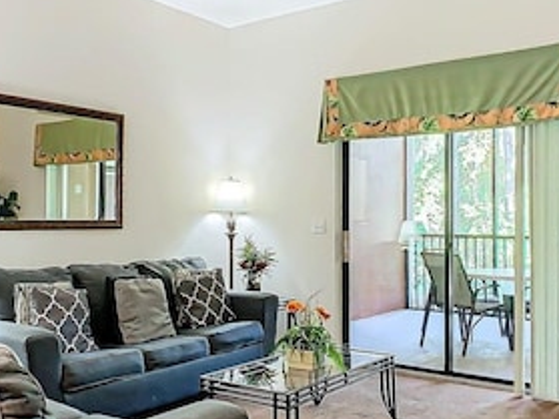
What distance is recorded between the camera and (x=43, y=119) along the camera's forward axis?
471 centimetres

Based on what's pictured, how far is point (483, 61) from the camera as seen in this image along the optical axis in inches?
195

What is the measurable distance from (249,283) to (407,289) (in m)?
1.33

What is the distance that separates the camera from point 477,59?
16.3 feet

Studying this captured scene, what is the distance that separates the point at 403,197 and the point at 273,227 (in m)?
1.17

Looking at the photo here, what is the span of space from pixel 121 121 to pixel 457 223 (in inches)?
105

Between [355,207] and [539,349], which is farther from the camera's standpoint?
[355,207]

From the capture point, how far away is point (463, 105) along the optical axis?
5.03 m

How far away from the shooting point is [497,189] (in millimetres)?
5151

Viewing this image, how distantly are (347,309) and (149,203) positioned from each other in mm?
1859

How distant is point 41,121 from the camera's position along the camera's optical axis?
185 inches

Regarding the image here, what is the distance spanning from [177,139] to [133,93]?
1.92 feet

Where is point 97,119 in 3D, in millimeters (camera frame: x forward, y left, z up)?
(5077, 1352, 663)

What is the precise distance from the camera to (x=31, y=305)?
3.89m

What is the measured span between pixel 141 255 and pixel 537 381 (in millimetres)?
3015

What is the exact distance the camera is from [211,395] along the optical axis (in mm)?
3728

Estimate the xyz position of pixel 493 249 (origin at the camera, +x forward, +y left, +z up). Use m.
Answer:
(5.18, -1.57, -0.30)

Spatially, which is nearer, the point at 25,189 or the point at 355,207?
the point at 25,189

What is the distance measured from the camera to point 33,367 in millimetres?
3372

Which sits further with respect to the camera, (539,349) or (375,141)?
(375,141)

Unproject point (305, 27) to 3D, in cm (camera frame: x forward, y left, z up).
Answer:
(587, -21, 152)
